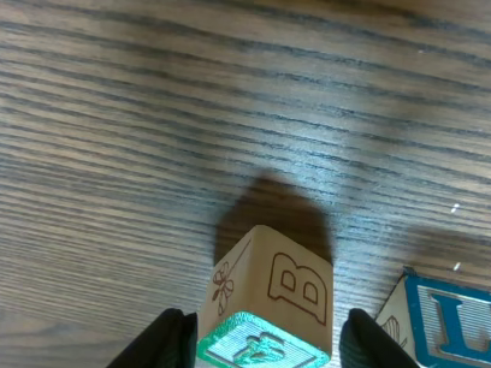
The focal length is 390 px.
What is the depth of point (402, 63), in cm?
8.1
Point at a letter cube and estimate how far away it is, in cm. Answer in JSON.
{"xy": [266, 314], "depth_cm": 9.5}
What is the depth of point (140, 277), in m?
0.143
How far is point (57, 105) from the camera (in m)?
0.102
